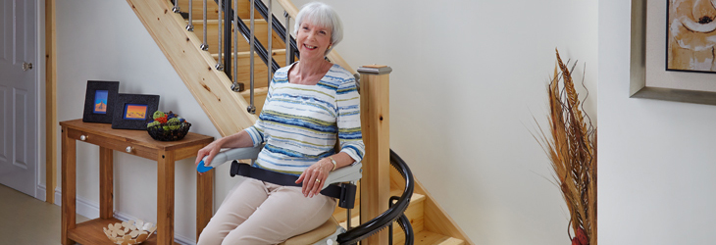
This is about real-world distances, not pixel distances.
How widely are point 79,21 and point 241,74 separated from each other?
1155mm

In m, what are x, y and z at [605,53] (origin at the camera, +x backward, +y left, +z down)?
(-1.63, -0.72, -0.20)

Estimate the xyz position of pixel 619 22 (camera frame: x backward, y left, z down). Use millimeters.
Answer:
(-1597, -746, -287)

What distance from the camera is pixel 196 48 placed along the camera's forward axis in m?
2.63

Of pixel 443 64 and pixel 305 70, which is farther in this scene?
pixel 443 64

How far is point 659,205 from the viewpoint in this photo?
161cm

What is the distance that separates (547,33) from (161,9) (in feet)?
6.05

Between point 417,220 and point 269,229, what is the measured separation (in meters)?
1.34

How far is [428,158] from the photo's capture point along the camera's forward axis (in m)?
3.05

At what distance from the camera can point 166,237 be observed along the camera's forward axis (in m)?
2.53

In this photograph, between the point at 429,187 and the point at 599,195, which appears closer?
the point at 599,195

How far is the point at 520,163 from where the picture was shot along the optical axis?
8.85ft

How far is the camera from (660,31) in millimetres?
1510

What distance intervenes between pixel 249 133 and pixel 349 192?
1.49 feet

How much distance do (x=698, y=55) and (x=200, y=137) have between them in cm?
205

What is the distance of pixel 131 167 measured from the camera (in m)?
3.09

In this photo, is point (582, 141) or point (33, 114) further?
point (33, 114)

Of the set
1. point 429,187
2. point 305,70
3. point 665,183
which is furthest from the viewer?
point 429,187

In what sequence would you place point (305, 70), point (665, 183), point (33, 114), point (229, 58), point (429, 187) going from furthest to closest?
point (33, 114) → point (429, 187) → point (229, 58) → point (305, 70) → point (665, 183)

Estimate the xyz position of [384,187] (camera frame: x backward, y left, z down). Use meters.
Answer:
(-2.08, -0.10, 0.24)

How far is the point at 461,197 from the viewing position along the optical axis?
294 cm

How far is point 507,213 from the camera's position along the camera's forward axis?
2.78 m

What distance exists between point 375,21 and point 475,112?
0.80m
